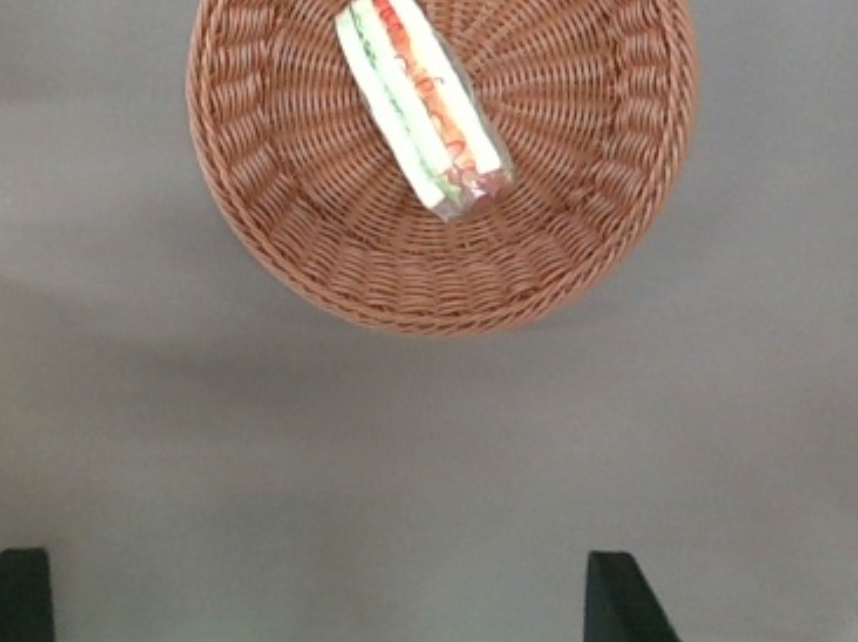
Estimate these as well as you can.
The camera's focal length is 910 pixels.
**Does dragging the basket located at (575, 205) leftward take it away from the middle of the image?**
No

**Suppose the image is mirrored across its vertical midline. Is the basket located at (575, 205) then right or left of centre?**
Left

